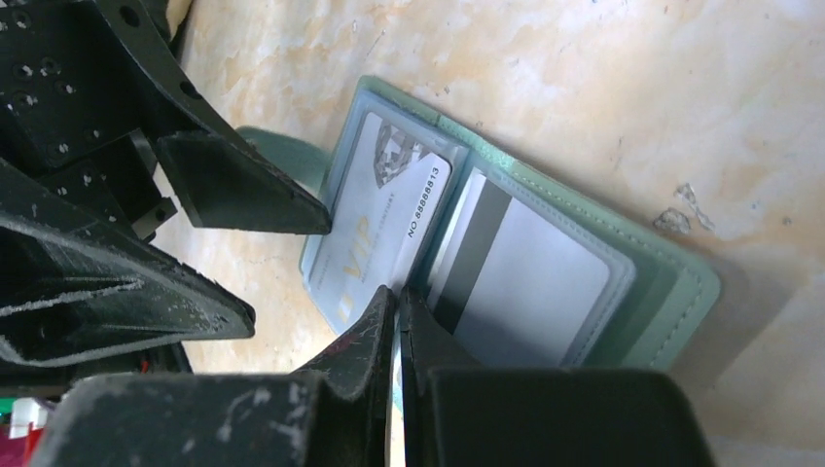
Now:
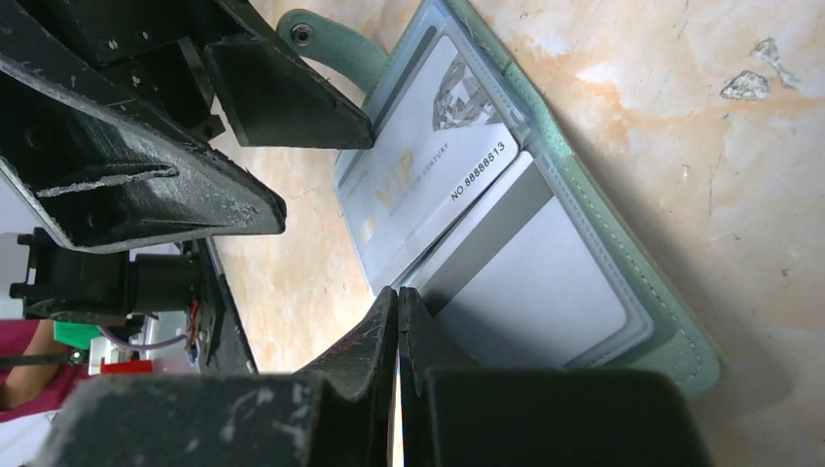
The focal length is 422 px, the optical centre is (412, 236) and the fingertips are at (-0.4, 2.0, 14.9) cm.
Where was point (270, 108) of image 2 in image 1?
[227, 196]
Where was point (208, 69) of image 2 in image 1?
[160, 157]
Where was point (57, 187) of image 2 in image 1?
[9, 306]
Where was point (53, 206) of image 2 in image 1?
[2, 324]
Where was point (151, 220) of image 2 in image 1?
[110, 326]
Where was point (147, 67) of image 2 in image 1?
[97, 162]
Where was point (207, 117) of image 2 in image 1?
[159, 201]
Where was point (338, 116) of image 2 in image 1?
[296, 206]
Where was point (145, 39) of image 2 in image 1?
[96, 137]
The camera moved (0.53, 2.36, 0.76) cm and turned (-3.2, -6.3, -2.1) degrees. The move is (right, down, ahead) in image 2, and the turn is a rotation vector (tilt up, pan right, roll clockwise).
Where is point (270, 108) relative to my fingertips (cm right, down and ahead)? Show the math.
In image 1: (227, 196)
Lens distortion: small
Without the rotation = (227, 196) rotated by (3.2, 6.3, 2.1) degrees = (281, 168)
Disparity in y = 168 - 108 = 60 px
Pixels from centre = 168 - 236 = -68 px
Depth = (focal length * move down - pixels from centre * move ahead) / disparity = (422 * 2.36 - (-68) * 0.76) / 60 = (995.92 - (-51.68)) / 60 = 1047.6 / 60 = 17.5 cm
Right of the camera = (x - centre x) * depth / focal length = (270 - 412) * 17.5 / 422 = -5.9 cm
Down from the camera = (y - centre y) * depth / focal length = (108 - 236) * 17.5 / 422 = -5.3 cm
Offset = (right, down, depth) - fingertips = (-5.9, -5.3, 17.5) - (-0.4, 2.0, 14.9) = (-5.5, -7.3, 2.6) cm
Between the fingers? no
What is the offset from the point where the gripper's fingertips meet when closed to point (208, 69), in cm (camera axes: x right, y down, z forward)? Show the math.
In image 1: (160, 157)
Lens distortion: small
Without the rotation = (160, 157) rotated by (3.2, 6.3, 2.1) degrees = (220, 129)
Disparity in y = 129 - 69 = 60 px
Pixels from centre = 129 - 236 = -107 px
Depth = (focal length * move down - pixels from centre * move ahead) / disparity = (422 * 2.36 - (-107) * 0.76) / 60 = (995.92 - (-81.32)) / 60 = 1077.24 / 60 = 18.0 cm
Right of the camera = (x - centre x) * depth / focal length = (208 - 412) * 18.0 / 422 = -8.7 cm
Down from the camera = (y - centre y) * depth / focal length = (69 - 236) * 18.0 / 422 = -7.1 cm
Offset = (right, down, depth) - fingertips = (-8.7, -7.1, 18.0) - (-0.4, 2.0, 14.9) = (-8.3, -9.1, 3.1) cm
Between the fingers? no
